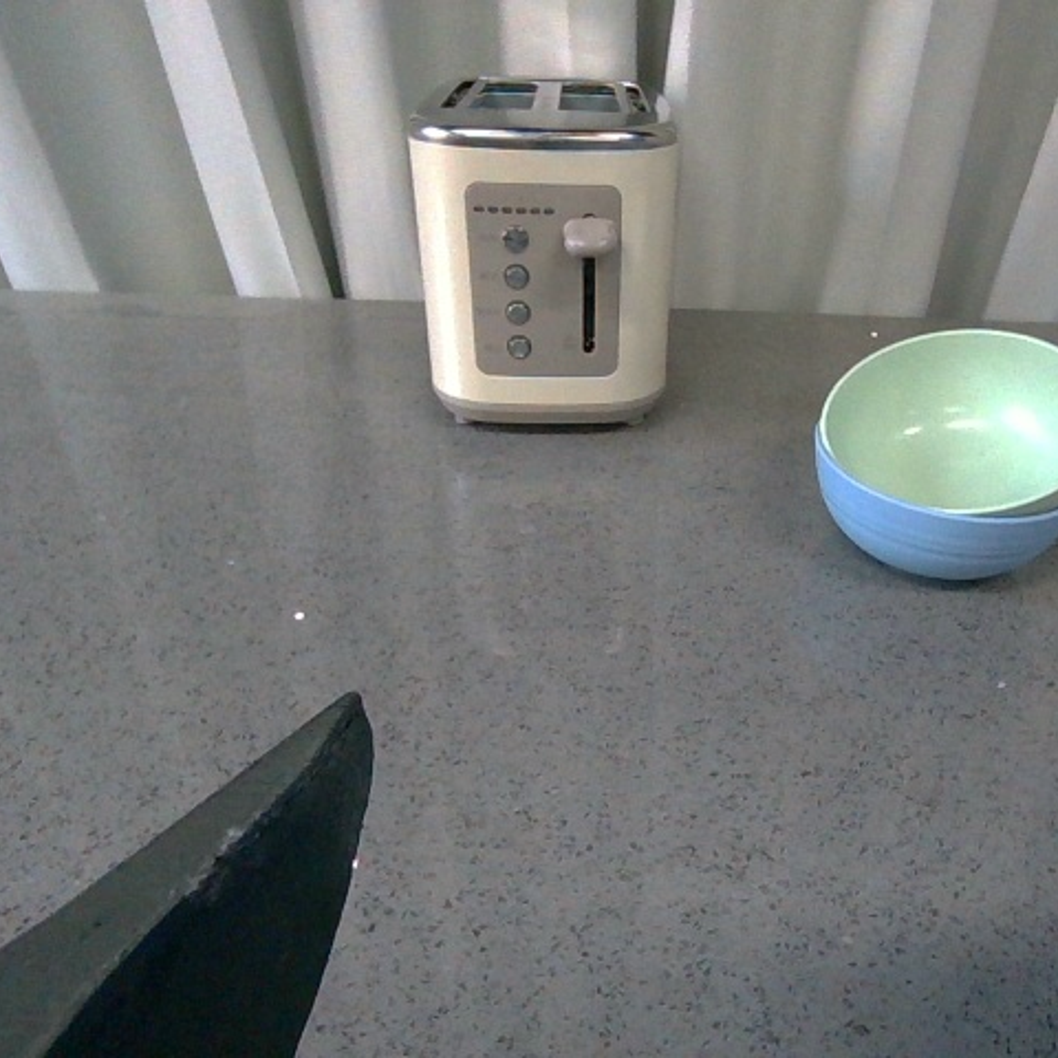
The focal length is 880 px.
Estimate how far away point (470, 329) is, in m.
0.507
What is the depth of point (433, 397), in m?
0.603
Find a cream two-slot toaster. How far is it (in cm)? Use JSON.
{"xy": [543, 177], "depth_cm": 46.4}
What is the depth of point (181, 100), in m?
0.670
